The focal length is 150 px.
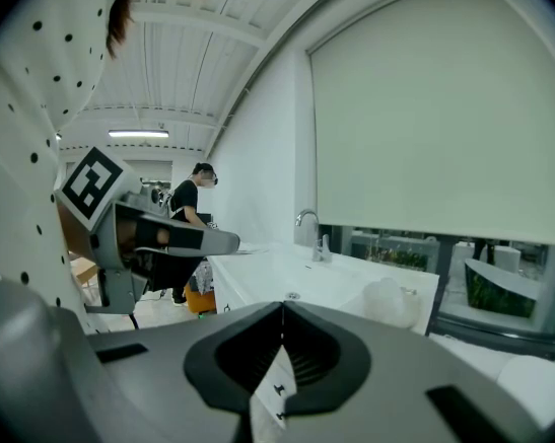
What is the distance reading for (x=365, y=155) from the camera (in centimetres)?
70.1

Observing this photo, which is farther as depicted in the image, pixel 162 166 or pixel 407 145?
pixel 162 166

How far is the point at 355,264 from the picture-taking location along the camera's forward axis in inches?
23.21

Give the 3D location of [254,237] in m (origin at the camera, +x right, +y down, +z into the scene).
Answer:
(-0.225, 0.156, 1.460)

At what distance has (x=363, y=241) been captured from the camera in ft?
4.266

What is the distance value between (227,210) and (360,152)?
1.933 m

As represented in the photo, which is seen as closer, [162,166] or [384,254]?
[384,254]

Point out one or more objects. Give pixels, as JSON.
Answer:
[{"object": "person", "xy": [183, 198]}]

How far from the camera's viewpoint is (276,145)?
1106mm

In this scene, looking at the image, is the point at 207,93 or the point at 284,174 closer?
the point at 284,174

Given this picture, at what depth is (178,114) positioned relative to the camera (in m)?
2.098

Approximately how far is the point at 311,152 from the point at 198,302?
1.473 metres

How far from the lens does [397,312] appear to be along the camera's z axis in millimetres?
228

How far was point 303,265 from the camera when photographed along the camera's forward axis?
2.362 feet

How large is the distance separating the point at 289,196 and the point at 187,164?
12.918ft

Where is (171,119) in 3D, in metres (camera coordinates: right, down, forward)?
(-1.821, -1.743, 2.068)

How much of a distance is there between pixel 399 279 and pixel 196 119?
3.306 metres

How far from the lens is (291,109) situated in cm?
94.2
